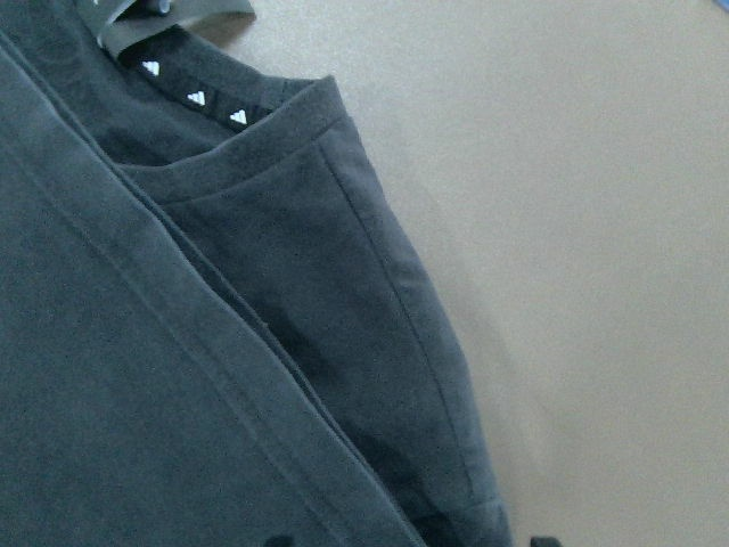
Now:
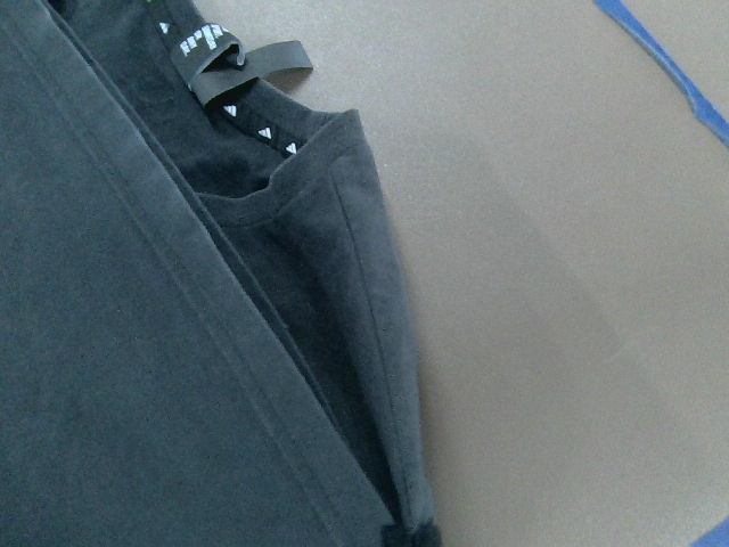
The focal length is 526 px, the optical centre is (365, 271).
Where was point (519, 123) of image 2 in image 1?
[606, 125]
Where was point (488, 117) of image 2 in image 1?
[565, 117]
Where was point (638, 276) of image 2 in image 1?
out of view
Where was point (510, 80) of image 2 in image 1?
[591, 72]
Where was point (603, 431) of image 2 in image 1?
out of view
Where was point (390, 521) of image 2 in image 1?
out of view
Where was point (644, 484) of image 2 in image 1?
out of view
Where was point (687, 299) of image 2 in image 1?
out of view
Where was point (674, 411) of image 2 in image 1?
out of view
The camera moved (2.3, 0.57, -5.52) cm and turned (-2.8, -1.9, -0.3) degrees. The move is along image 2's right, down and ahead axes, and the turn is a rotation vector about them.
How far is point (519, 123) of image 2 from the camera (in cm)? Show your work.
In image 1: (606, 125)
Lens distortion: small
Without the rotation = (606, 125) rotated by (2.8, 1.9, 0.3) degrees = (632, 96)
Disparity in x = 632 - 519 = 113 px
Pixels from centre = 632 - 365 = 267 px
Depth = (focal length * move right - pixels from centre * move ahead) / disparity = (526 * 2.3 - 267 * (-5.52)) / 113 = (1209.8 - (-1473.84)) / 113 = 2683.64 / 113 = 23.7 cm
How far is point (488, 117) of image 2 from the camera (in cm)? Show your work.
In image 1: (565, 117)
Lens distortion: small
Without the rotation = (565, 117) rotated by (2.8, 1.9, 0.3) degrees = (589, 87)
Disparity in x = 589 - 488 = 101 px
Pixels from centre = 589 - 365 = 224 px
Depth = (focal length * move right - pixels from centre * move ahead) / disparity = (526 * 2.3 - 224 * (-5.52)) / 101 = (1209.8 - (-1236.48)) / 101 = 2446.28 / 101 = 24.2 cm
